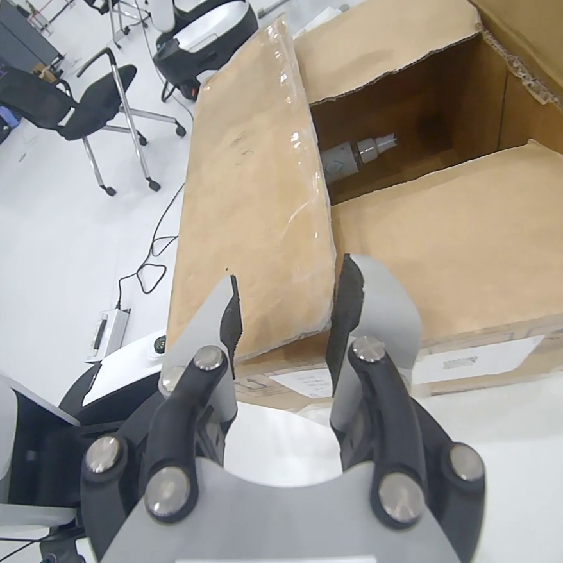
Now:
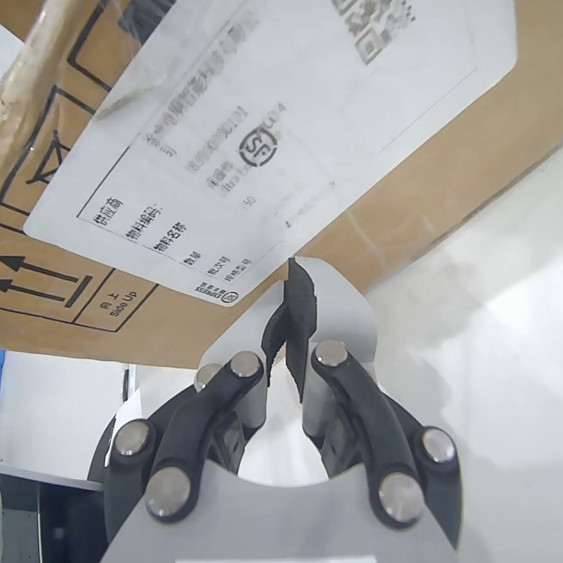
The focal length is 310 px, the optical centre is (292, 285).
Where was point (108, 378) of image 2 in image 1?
[79, 321]
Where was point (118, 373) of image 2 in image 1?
[94, 320]
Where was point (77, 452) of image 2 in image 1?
[26, 385]
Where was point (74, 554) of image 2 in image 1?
[42, 478]
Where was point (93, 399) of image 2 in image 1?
[56, 337]
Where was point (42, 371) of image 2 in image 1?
[3, 295]
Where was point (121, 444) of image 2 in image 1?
on the gripper
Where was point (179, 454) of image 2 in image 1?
on the gripper
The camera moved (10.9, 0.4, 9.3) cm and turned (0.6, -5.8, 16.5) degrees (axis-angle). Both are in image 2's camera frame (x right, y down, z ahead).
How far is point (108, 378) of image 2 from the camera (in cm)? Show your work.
Match in image 1: (79, 321)
Lens distortion: small
With the camera's turn undone = (79, 321) rotated by (-0.6, 5.8, -16.5) degrees = (139, 373)
Parallax in x = 139 - 108 = 31 px
Pixels from centre = 139 - 292 = -153 px
Depth = (focal length × move right - pixels from centre × move ahead) / parallax = (310 × 10.9 - (-153) × 9.3) / 31 = (3379 - (-1422.9)) / 31 = 4801.9 / 31 = 154.9 cm
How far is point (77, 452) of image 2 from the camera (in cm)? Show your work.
Match in image 1: (26, 385)
Lens distortion: too large to triangulate
Estimated depth ≈ 157.0 cm
